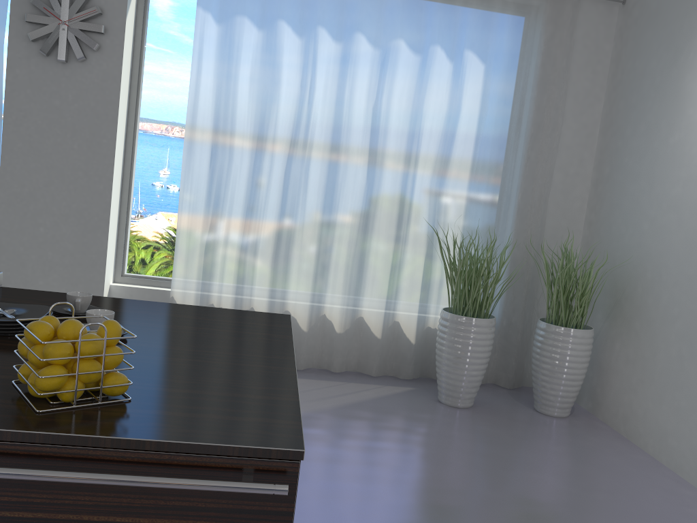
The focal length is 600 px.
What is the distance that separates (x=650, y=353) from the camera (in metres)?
3.84

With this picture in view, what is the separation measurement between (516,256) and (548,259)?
0.29 metres

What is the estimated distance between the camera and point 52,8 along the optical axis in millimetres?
4073

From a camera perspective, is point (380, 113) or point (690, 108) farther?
point (380, 113)

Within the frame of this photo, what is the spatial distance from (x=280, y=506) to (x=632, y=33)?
14.8 ft

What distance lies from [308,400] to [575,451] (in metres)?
1.68

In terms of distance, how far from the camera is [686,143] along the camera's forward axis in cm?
372

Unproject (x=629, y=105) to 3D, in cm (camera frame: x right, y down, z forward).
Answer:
(204, -114, 439)

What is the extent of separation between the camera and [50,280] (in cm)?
427

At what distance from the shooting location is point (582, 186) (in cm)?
481

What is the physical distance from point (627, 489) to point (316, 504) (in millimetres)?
1711

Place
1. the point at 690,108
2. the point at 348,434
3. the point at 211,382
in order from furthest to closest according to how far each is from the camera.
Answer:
the point at 690,108 > the point at 348,434 > the point at 211,382

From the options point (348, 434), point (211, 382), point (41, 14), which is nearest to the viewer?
point (211, 382)

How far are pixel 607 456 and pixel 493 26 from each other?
3.07 meters

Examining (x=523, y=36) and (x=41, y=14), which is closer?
(x=41, y=14)

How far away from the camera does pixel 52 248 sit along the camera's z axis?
4250 mm

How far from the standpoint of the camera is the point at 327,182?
4.46 metres

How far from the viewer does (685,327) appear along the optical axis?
3548 mm

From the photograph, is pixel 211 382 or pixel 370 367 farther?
pixel 370 367

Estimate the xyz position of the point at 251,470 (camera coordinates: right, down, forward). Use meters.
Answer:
(-0.18, 0.39, 1.14)

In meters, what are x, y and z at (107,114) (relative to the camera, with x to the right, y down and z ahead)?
(-1.67, -1.02, 4.19)

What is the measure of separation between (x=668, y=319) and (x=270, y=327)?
274 cm

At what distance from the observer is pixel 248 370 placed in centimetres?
161
